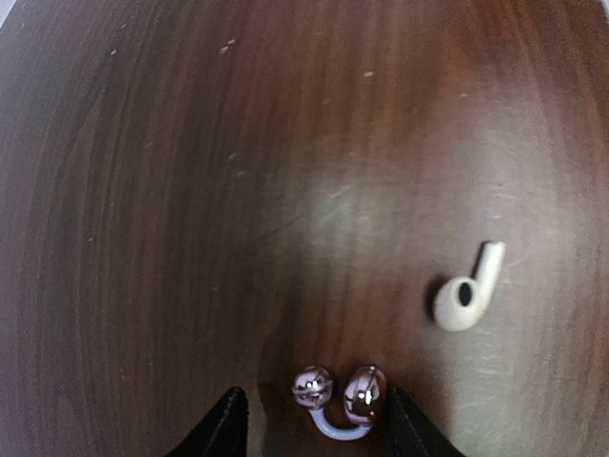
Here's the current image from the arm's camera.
Prompt: camera to the spot at <363, 353> distance pls
Use millimetres.
Response: 99

Prompt: Determine whether the spot at <281, 91> is located at a distance greater than 200mm from the camera.
Response: no

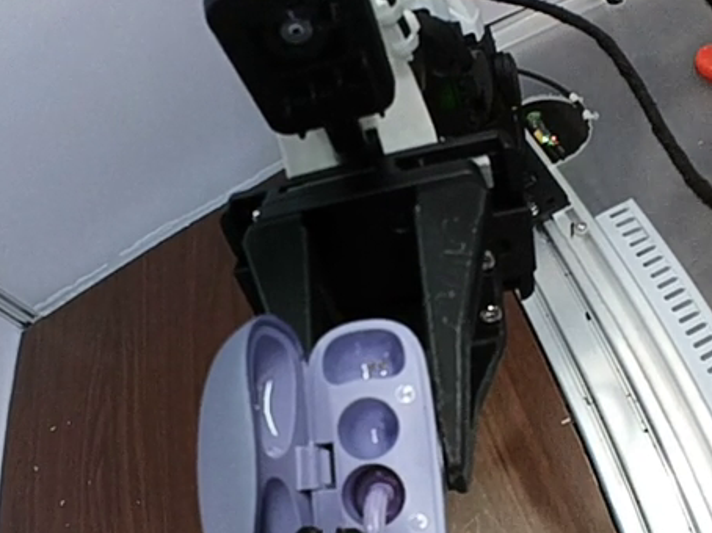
Prompt: camera to the spot at <521, 391> distance pls
Use millimetres.
Response: 371

Prompt: Determine whether the spot at <628, 411> is located at a distance greater than 680mm from the camera.
Response: no

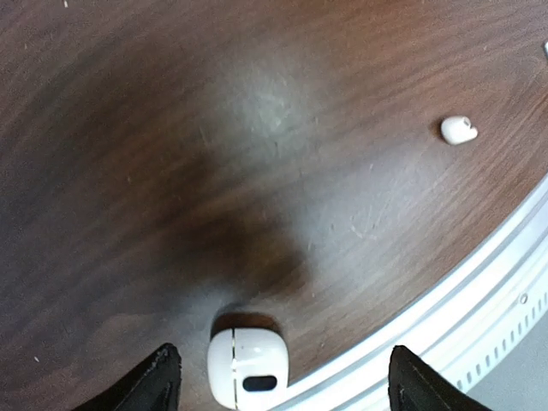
Prompt: camera to the spot at <174, 372> distance pls
Use millimetres.
Response: 88

Prompt: Determine whether the spot at <52, 153> is located at a distance greater than 74mm from the camera.
Response: yes

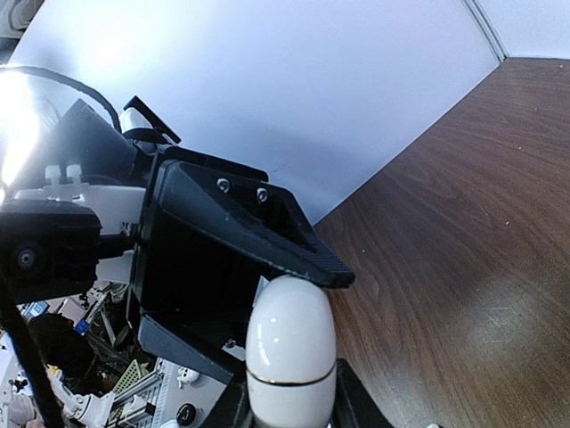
Prompt: camera to the spot at <463, 310> distance pls
Use millimetres.
Response: 288

Prompt: Determine whether the spot at <308, 53> is located at a distance greater than 800mm from the camera.
Response: no

